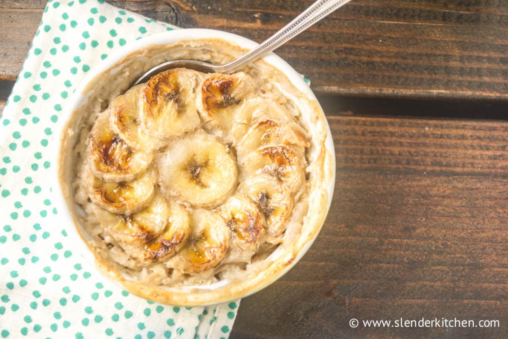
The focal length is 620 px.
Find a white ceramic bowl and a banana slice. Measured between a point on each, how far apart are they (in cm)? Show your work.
White ceramic bowl: at (164, 40), depth ≈ 25.0 cm
Banana slice: at (197, 171), depth ≈ 25.1 cm
Gap in the image plane ≈ 5.4 cm
Depth gap = 25.1 − 25.0 = 0.1 cm
Distance = √(gap in the image plane² + depth gap²) = √(5.4² + 0.1²) = 5.4 cm
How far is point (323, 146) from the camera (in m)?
0.254
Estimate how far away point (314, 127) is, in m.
0.256
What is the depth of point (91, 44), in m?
0.282
